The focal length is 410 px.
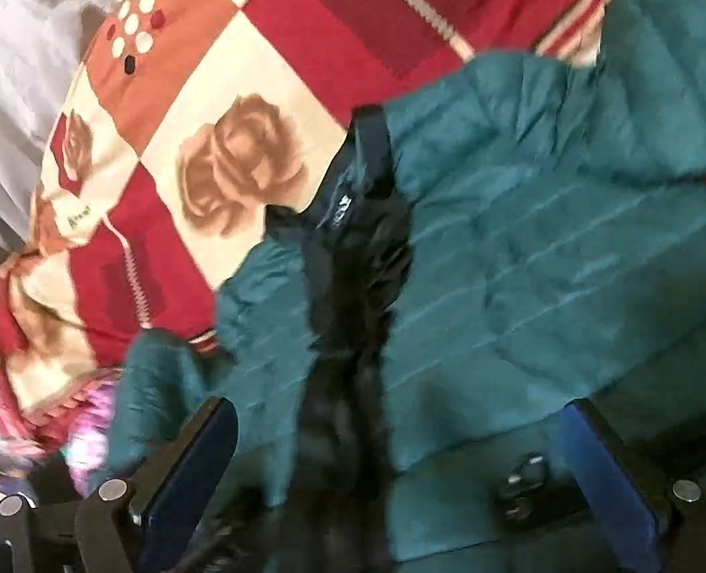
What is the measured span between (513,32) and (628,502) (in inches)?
14.53

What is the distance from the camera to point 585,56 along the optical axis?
27.9 cm

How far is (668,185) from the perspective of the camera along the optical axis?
0.543 feet

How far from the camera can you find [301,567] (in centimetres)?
15.5

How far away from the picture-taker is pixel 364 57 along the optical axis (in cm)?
35.9

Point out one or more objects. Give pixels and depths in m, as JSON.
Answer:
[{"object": "black zipper strip", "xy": [347, 349], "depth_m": 0.262}]

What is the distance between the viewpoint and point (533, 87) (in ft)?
0.920

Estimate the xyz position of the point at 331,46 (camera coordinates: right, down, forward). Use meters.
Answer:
(-0.027, -0.242, 0.368)

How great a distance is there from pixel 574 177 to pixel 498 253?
2.99 inches

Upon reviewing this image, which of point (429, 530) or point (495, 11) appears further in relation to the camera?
point (495, 11)

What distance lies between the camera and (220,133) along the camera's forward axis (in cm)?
45.0

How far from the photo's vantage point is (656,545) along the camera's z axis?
0.049 meters

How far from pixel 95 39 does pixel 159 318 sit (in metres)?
0.481

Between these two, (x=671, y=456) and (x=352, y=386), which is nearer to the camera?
(x=671, y=456)

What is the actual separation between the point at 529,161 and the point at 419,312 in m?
0.150

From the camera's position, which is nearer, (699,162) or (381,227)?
(699,162)

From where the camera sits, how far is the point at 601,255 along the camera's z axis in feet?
0.556

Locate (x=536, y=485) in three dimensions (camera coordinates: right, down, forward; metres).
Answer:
(0.060, 0.067, 0.117)
